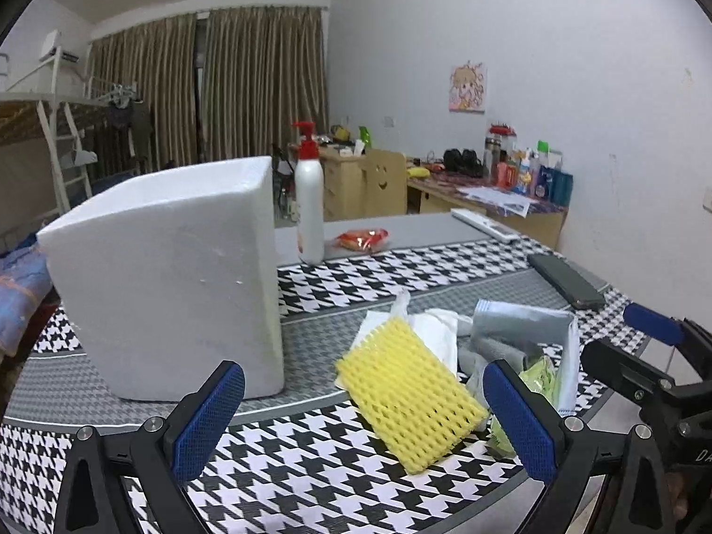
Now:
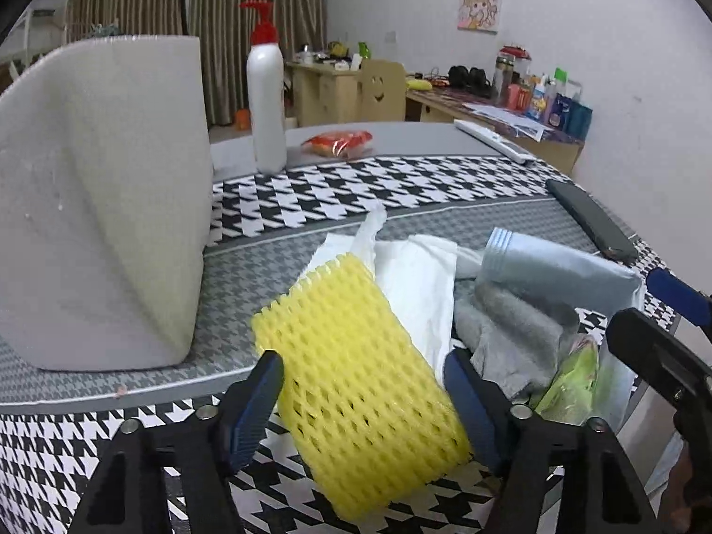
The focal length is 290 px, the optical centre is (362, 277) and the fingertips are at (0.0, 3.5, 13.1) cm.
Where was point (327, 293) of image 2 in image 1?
[385, 341]
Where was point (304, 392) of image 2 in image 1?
[379, 403]
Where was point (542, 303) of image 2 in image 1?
[514, 342]
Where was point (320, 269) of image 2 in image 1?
[378, 327]
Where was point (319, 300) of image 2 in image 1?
[381, 345]
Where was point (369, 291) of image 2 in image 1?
[413, 338]
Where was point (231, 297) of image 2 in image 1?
[306, 353]
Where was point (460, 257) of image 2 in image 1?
[460, 321]
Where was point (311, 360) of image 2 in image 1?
[381, 383]
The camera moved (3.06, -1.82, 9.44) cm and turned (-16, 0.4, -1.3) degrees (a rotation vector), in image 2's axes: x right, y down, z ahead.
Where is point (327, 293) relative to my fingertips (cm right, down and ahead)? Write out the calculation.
Match in image 1: (385, 341)
Lens distortion: small
Without the rotation = (385, 341) rotated by (16, -0.4, 1.3) degrees = (382, 259)
Disparity in x = 382 - 327 = 55 px
Pixels from centre = 382 - 362 = 20 px
Depth = (focal length * move right - pixels from centre * move ahead) / disparity = (290 * 3.06 - 20 * 9.44) / 55 = (887.4 - 188.8) / 55 = 698.6 / 55 = 12.7 cm
Right of the camera = (x - centre x) * depth / focal length = (327 - 362) * 12.7 / 290 = -1.5 cm
Down from the camera = (y - centre y) * depth / focal length = (293 - 277) * 12.7 / 290 = 0.7 cm
From the fingertips = (right, down, depth) - fingertips = (-1.5, 0.7, 12.7) - (0.0, 3.5, 13.1) = (-1.5, -2.8, -0.4) cm
Is that point where the fingertips would close? no
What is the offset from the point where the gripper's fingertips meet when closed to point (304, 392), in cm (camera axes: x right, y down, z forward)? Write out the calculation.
Match in image 1: (379, 403)
Lens distortion: small
Without the rotation = (379, 403) rotated by (16, -0.4, 1.3) degrees = (374, 315)
Disparity in y = 315 - 392 = -77 px
Pixels from centre = 315 - 277 = 38 px
Depth = (focal length * move down - pixels from centre * move ahead) / disparity = (290 * (-1.82) - 38 * 9.44) / (-77) = (-527.8 - 358.72) / (-77) = -886.52 / (-77) = 11.5 cm
Right of the camera: about -2.5 cm
Down from the camera: about 4.9 cm
From the fingertips = (right, down, depth) - fingertips = (-2.5, 4.9, 11.5) - (0.0, 3.5, 13.1) = (-2.5, 1.4, -1.6) cm
Is that point where the fingertips would close? maybe
